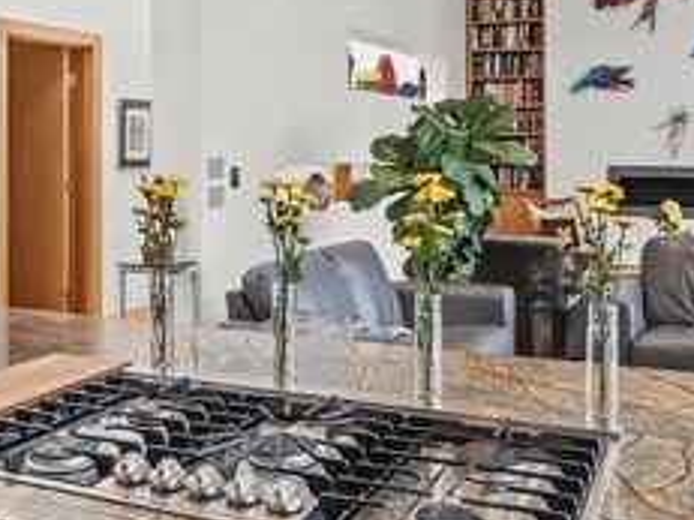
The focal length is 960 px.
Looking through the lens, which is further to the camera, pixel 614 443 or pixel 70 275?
pixel 70 275

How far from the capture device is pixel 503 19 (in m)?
10.1

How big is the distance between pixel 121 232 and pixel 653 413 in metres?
5.84

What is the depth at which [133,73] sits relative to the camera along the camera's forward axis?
720cm

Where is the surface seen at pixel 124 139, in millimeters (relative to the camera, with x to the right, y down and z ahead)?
(-1680, -909, 7081)

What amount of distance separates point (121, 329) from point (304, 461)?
1107mm

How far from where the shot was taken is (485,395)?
175 centimetres

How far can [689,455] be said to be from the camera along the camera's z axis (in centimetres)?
143

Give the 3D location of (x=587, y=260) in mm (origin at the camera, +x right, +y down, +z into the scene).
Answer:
(375, -5, 1567)

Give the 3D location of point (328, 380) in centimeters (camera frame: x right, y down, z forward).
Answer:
(-4, 22, 182)

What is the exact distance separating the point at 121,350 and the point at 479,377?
2.43 feet

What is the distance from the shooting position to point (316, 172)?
553 cm

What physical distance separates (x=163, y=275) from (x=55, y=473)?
63cm

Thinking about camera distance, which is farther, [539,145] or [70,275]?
[539,145]

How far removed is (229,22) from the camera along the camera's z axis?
16.0ft

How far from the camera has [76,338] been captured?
7.10ft

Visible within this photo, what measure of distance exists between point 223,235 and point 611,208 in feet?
11.6

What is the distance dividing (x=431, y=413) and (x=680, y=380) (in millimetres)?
616

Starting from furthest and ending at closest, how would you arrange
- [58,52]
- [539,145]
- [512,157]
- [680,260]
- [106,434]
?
[539,145]
[58,52]
[680,260]
[512,157]
[106,434]

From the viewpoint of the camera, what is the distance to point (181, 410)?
1.56 metres

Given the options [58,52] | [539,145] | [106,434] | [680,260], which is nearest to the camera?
[106,434]

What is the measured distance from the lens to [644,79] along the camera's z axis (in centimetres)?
862
